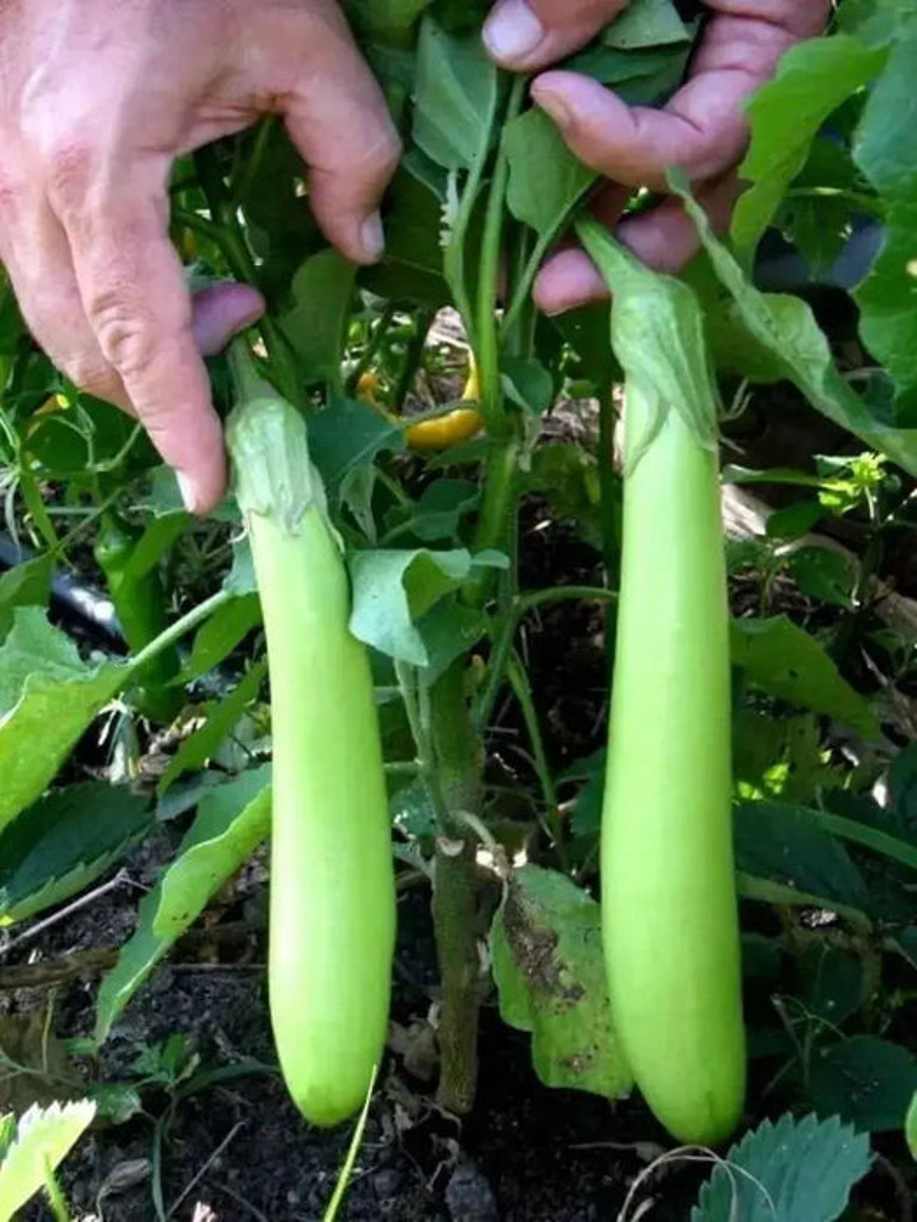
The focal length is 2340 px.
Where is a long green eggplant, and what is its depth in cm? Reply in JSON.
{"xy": [317, 779], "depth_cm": 65.4}
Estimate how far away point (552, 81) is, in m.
0.68
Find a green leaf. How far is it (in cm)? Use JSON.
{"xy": [187, 884], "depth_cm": 69.3}
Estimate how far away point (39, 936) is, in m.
1.03
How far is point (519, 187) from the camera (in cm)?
67.9
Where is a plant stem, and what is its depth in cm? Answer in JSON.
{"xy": [458, 892], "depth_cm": 81.0}
